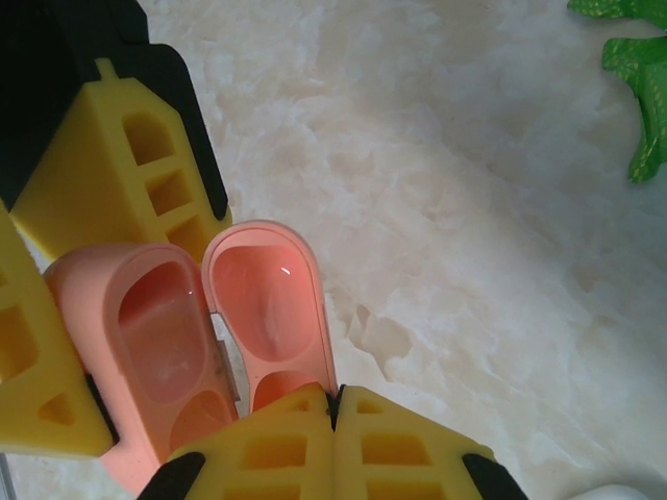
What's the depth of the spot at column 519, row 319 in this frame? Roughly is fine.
209 millimeters
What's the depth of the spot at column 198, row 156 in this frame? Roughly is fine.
93 millimeters
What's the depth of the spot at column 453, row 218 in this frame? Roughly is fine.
236 millimeters
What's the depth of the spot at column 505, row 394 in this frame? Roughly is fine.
201 millimeters
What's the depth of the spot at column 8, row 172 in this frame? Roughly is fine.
85 millimeters
